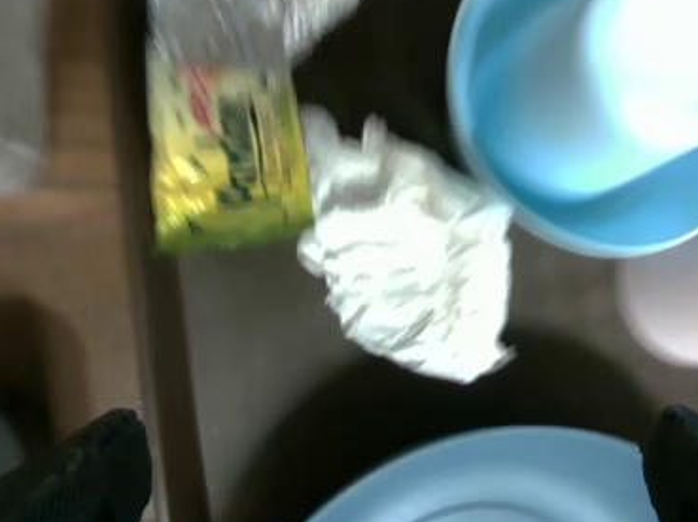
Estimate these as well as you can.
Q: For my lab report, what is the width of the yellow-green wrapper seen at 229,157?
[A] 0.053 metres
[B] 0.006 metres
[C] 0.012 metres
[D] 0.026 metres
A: A
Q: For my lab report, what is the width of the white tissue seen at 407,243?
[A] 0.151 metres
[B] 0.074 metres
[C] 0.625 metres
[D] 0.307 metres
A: B
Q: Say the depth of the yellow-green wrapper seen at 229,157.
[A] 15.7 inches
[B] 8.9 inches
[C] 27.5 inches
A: B
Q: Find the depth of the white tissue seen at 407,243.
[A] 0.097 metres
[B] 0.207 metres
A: B
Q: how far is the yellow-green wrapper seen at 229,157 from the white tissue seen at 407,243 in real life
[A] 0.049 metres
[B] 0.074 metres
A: B
